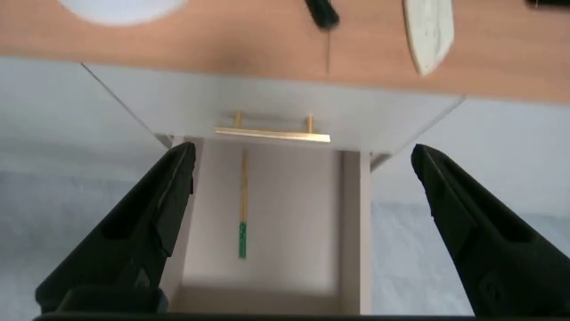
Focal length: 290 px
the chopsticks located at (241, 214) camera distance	62.6 centimeters
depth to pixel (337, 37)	29.5 centimeters
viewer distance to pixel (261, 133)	38.7 centimeters
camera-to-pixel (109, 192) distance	102.0 centimeters
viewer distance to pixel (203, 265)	59.4 centimeters
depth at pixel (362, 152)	54.9 centimeters
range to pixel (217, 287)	58.5 centimeters
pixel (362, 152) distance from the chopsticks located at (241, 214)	28.2 centimeters
